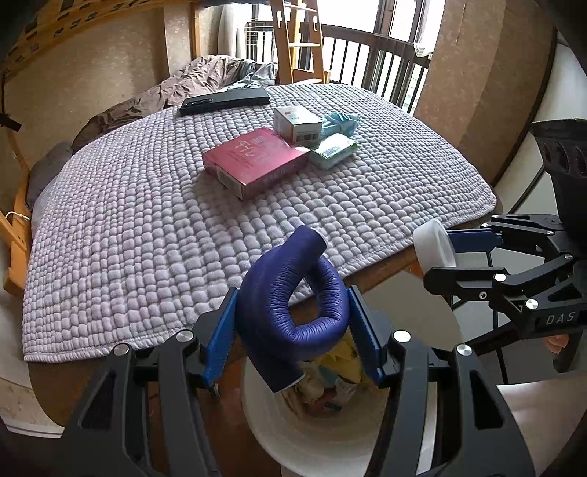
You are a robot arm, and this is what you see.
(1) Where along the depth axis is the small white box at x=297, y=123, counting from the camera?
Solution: Depth: 0.181 metres.
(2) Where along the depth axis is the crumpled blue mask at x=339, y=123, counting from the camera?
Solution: Depth: 0.215 metres.
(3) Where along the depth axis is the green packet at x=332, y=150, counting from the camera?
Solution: Depth: 0.191 metres.
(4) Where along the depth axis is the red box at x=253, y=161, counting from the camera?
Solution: Depth: 0.164 metres.
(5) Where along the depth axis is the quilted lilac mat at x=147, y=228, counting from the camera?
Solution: Depth: 0.144 metres.
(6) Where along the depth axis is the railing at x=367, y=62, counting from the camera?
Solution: Depth: 1.415 metres.
